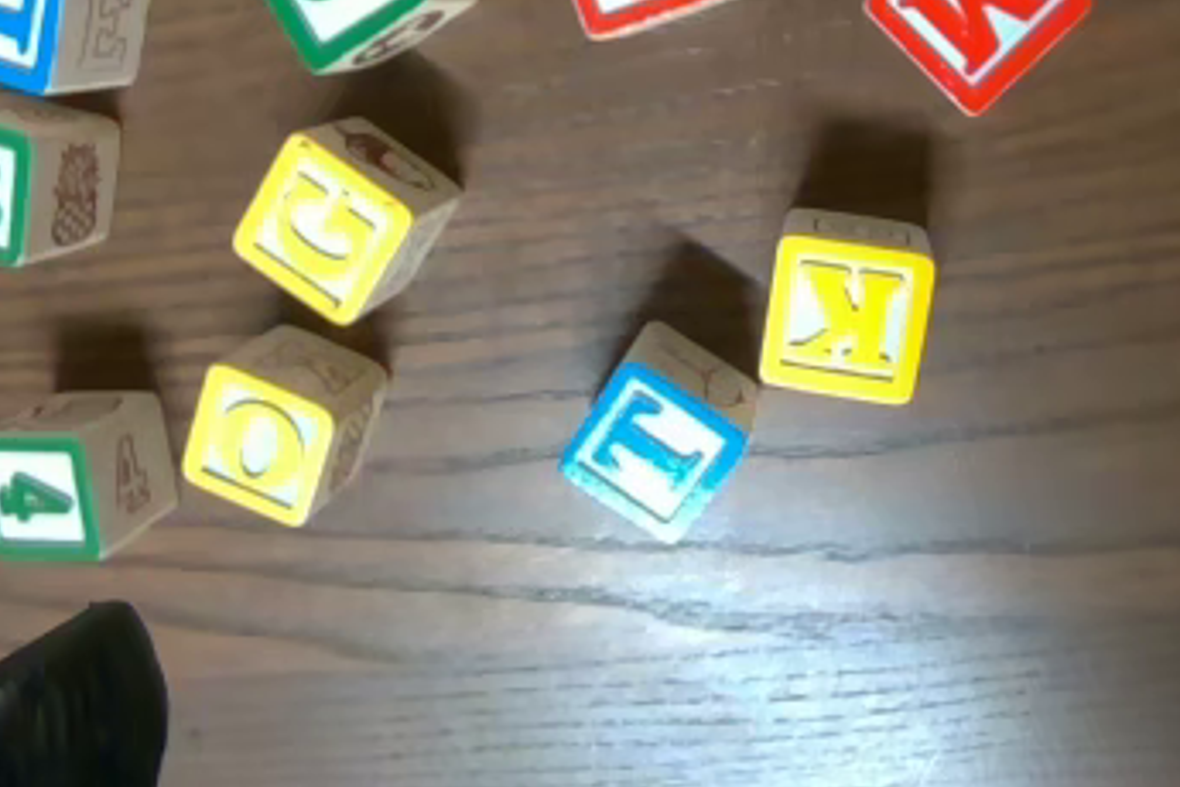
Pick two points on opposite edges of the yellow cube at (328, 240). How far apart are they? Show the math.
Physical size ≈ 3.8 cm
Opposite edges: (291, 294), (395, 145)
Size in pixels = √((395 - 291)² + (294 - 145)²) = 182 px
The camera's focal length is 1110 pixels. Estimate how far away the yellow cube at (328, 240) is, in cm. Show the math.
Depth = focal length · physical size / size in pixels = 1110 · 3.8 / 182 = 23.2 cm
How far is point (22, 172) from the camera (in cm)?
23.2
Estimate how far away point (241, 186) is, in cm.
25.8
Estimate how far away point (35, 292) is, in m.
0.27
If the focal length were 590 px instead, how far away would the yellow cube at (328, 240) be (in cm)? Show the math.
Depth = focal length · physical size / size in pixels = 590 · 3.8 / 182 = 12.3 cm
